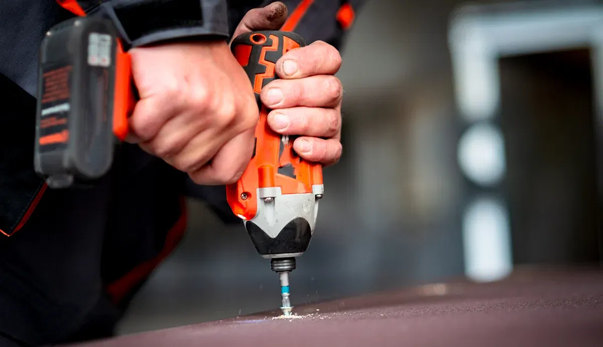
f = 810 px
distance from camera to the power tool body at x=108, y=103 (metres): 0.464
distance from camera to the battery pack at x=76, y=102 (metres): 0.448
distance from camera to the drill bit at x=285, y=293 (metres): 0.597
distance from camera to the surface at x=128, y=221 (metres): 0.740
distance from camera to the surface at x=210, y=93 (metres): 0.493
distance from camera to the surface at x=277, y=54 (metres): 0.581
